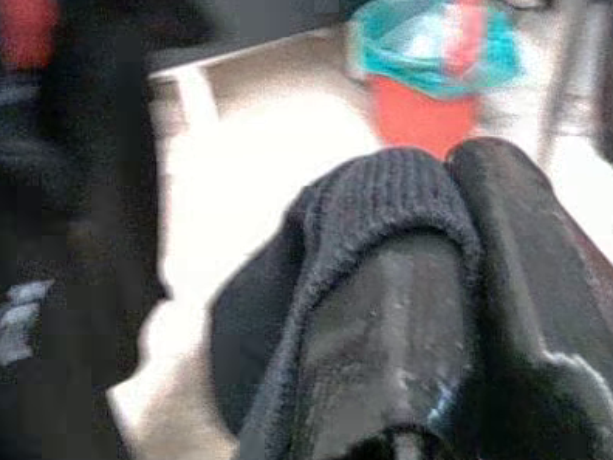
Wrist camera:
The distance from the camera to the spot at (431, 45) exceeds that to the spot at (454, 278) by 39 inches.
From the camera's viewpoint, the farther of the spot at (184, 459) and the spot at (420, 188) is the spot at (184, 459).
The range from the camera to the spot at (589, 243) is 3 inches.
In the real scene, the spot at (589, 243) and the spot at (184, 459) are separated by 33 inches, point to point.
